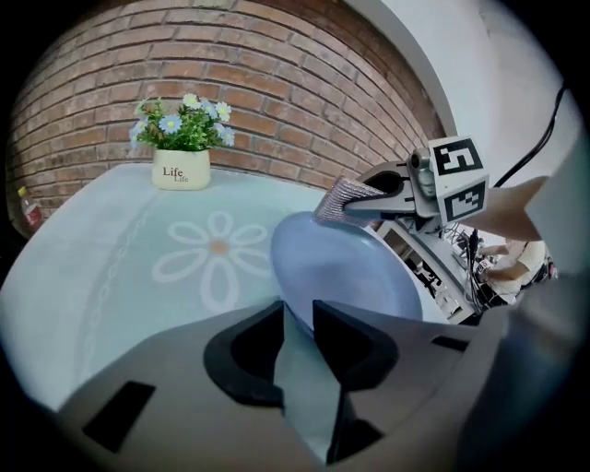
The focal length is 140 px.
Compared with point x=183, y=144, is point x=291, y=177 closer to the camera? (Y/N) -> N
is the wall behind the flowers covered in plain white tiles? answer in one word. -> no
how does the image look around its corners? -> the corners are blacked out by the round edge of a fisheye-style view.
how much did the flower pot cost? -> can't tell from the photo
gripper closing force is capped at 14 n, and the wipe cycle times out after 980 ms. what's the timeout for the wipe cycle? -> 980 ms
